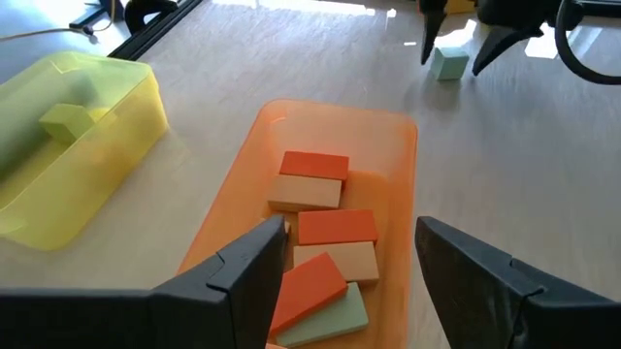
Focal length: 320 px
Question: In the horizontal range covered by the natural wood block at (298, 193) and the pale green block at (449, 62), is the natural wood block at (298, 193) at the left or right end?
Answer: Left

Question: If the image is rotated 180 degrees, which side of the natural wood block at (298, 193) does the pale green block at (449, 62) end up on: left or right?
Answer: Left

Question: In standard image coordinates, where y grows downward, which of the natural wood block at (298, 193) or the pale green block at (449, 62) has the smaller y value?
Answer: The pale green block

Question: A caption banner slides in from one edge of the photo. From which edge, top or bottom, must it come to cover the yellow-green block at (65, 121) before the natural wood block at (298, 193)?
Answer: Top

